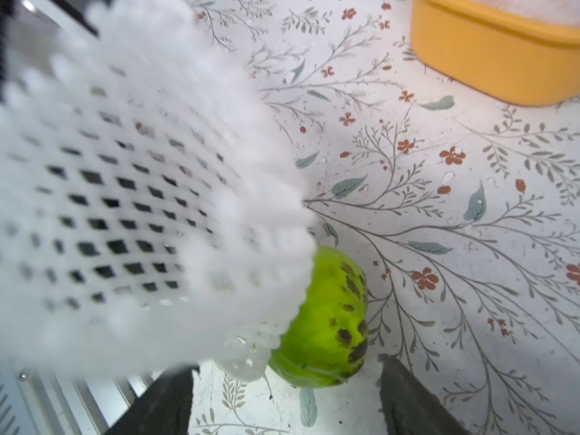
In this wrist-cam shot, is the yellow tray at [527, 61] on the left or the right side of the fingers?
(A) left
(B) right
B
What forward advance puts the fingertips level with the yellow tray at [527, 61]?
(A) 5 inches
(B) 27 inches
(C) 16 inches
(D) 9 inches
A
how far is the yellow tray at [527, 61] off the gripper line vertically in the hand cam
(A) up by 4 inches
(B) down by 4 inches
A
